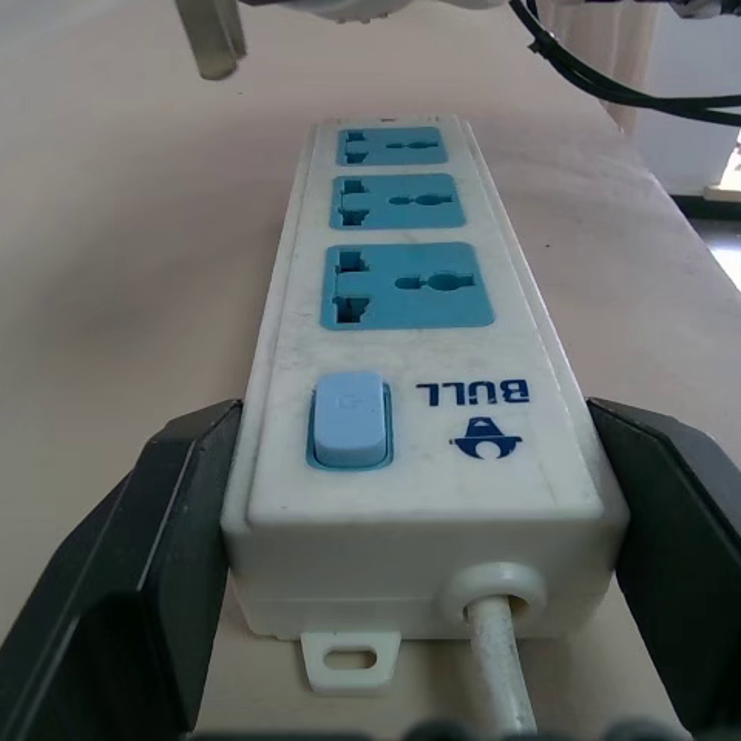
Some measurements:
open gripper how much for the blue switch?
That'd be about 0.011 metres.
